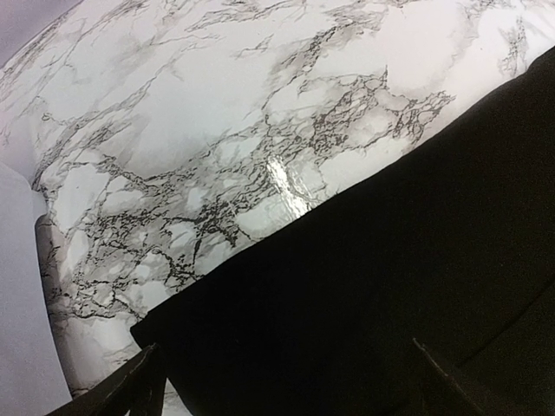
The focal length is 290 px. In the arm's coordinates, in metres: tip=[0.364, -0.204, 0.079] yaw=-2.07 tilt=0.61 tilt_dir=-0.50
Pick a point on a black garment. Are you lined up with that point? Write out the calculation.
Black garment: pixel (434, 251)
Where the gripper would land if lowered vertically: (286, 327)
Offset right in the image ≈ 0.092 m
Offset up in the image ≈ 0.040 m
Image right, in the arm's axes = (cos(yaw), sin(yaw)) = (cos(-2.07), sin(-2.07)) = (-0.479, -0.878)
Image up, in the arm's axes = (-sin(yaw), cos(yaw)) = (0.878, -0.479)
Move = offset right × image right + offset up × image up = 0.092 × (-0.479, -0.878) + 0.040 × (0.878, -0.479) = (-0.009, -0.100) m
Target = tip + move = (0.364, -0.204) + (-0.009, -0.100) = (0.355, -0.304) m
Distance to move = √((-0.009)² + (-0.100)²) = 0.100 m
Lined up (within 0.02 m)? 0.100 ≥ 0.02, so no
